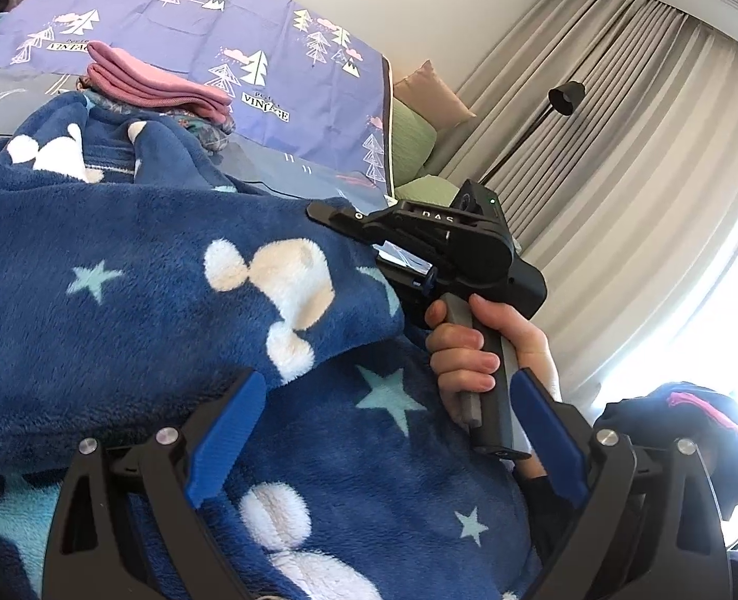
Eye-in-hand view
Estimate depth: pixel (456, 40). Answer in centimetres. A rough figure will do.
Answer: Pixel (456, 40) sits about 119 cm away.
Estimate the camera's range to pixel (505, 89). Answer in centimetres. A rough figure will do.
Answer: Close to 123 cm.
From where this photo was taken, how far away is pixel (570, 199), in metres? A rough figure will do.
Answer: The camera is 1.08 m from pixel (570, 199).
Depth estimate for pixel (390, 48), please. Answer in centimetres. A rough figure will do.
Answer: Pixel (390, 48) sits about 113 cm away.
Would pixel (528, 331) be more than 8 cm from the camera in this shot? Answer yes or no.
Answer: Yes.
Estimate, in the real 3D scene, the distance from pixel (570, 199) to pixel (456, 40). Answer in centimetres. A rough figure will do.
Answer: My estimate is 101 cm.
